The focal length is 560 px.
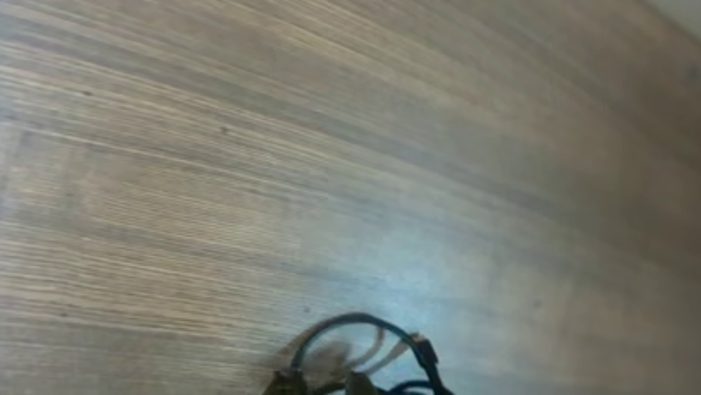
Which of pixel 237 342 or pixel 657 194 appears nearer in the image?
pixel 237 342

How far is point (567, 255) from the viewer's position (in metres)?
0.536

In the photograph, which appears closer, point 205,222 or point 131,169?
point 131,169

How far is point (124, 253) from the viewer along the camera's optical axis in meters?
0.335

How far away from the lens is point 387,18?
0.422 m

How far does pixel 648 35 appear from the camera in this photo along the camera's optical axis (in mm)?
580

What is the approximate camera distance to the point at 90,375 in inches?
12.89

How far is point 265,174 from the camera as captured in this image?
37.8 centimetres

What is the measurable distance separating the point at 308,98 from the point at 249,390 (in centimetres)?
20.7

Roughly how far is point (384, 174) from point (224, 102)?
0.134 meters

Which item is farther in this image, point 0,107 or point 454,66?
point 454,66

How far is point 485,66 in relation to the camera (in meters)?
0.473

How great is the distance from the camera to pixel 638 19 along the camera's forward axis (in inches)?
22.49

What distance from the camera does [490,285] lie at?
487 millimetres

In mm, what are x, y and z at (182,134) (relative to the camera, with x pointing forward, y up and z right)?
(350, 40, -106)

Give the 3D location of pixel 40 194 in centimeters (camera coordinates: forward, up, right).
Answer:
(31.0, 0.1, -17.7)

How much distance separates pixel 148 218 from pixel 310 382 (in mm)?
166

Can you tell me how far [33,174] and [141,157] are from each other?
0.061 m

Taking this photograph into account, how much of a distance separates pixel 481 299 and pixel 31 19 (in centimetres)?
39.0

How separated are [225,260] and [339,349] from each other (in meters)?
0.113

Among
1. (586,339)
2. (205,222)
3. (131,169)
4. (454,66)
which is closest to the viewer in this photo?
(131,169)

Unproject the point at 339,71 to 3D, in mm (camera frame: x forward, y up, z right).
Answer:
(403, 91, -9)

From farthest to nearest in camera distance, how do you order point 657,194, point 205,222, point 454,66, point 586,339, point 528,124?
1. point 657,194
2. point 586,339
3. point 528,124
4. point 454,66
5. point 205,222
